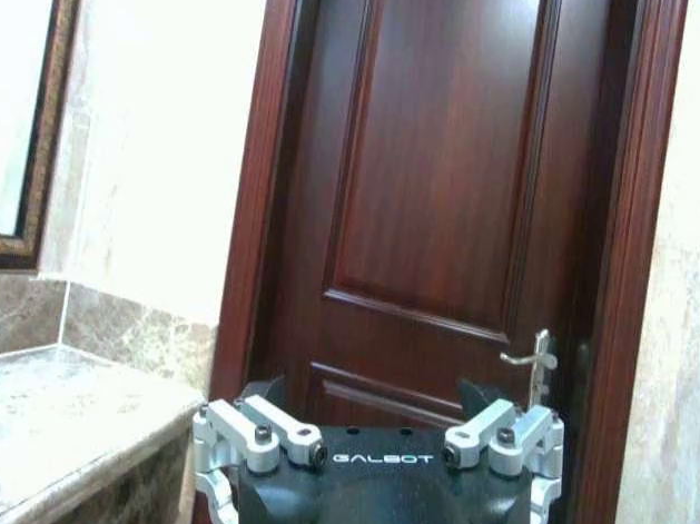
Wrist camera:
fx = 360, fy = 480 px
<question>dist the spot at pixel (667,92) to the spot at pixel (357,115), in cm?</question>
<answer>about 61.7 cm</answer>
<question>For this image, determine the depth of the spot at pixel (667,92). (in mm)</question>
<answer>about 690 mm</answer>
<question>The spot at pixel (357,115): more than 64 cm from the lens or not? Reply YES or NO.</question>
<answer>YES</answer>
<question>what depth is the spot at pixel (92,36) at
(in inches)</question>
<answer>about 33.9 in</answer>
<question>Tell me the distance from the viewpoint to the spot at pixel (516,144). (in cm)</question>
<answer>about 84.1 cm</answer>
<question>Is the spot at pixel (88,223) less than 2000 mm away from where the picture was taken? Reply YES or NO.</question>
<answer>YES</answer>
